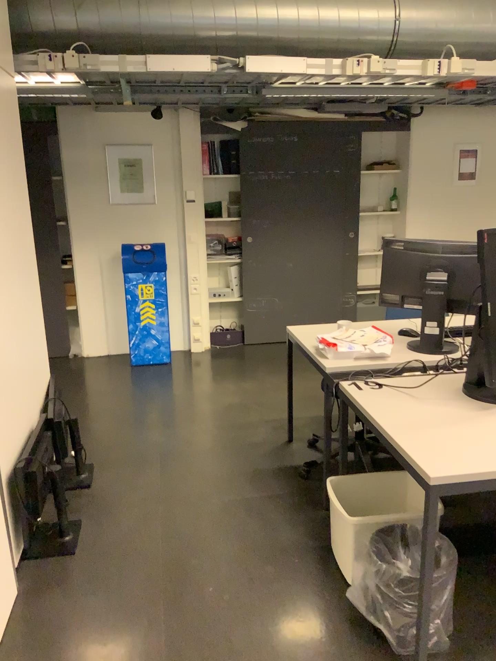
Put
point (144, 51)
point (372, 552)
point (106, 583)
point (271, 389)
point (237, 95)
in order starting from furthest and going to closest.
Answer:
point (271, 389)
point (237, 95)
point (144, 51)
point (106, 583)
point (372, 552)

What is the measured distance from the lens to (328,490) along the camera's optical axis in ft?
7.87

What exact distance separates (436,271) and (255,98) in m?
1.65

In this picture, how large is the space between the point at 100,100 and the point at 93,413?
2.12 m

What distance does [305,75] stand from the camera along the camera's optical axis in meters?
3.10

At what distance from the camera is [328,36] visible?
316cm

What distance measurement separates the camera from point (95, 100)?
3.53 metres

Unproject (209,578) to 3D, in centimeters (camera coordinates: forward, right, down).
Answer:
(221, -15, 103)

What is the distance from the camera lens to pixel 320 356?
8.61 feet

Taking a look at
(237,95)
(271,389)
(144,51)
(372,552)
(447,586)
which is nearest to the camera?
(447,586)

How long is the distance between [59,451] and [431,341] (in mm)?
1967

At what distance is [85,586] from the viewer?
219 cm

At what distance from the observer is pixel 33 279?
104 inches

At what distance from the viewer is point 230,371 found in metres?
4.84

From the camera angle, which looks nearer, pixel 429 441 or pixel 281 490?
pixel 429 441

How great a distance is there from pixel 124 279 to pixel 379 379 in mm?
3000

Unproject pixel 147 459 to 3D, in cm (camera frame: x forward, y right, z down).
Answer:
(321, -58, 80)

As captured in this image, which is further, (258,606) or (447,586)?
(258,606)

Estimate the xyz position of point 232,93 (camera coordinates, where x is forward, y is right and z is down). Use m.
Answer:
(3.29, -0.09, -1.38)

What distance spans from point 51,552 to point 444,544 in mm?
1622

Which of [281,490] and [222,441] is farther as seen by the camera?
[222,441]

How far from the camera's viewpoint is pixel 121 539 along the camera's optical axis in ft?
8.10

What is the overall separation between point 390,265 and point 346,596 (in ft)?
5.09
